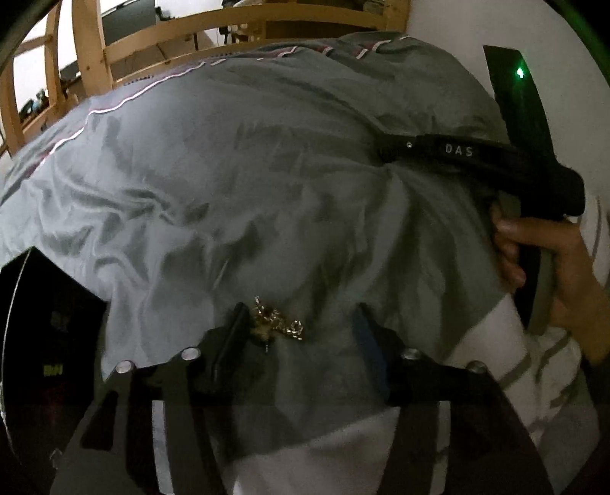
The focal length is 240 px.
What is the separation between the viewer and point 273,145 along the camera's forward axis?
0.649 ft

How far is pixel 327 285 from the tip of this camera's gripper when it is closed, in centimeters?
2.3

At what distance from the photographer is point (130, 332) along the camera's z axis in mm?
98

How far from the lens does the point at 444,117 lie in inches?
9.43

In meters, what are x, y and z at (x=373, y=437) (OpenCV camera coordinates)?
(0.033, 0.085, 0.080)

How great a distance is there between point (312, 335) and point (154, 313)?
0.287 ft

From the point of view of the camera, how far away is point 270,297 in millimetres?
129

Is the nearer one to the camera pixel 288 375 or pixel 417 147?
pixel 288 375

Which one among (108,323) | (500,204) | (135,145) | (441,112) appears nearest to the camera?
(108,323)

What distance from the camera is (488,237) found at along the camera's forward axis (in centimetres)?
14.9

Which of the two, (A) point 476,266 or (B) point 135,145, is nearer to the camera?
(A) point 476,266

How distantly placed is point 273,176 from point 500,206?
18.1cm

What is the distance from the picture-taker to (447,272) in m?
0.138

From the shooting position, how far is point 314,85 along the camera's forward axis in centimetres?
25.3

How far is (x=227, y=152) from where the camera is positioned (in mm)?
187

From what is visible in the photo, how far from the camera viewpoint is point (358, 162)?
0.196 meters

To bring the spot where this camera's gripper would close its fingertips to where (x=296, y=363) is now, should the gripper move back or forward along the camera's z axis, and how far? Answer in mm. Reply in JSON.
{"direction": "back", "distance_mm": 21}

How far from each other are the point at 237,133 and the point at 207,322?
17.7 centimetres

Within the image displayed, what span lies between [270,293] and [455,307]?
4.67 inches

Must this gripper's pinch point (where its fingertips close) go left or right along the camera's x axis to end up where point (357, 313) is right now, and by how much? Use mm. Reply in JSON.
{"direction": "right", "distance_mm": 27}

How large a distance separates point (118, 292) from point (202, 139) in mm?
158

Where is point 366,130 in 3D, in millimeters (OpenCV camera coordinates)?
(67, -128, 216)

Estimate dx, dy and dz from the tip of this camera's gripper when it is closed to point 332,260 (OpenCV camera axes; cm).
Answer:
(1.9, -3.1, 1.5)

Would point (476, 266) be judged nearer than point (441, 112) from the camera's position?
Yes

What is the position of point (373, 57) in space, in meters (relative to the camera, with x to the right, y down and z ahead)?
(0.152, -0.417, 0.353)

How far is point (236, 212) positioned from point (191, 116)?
0.527 ft

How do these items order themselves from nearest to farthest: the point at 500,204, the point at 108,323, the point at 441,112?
the point at 108,323 → the point at 500,204 → the point at 441,112
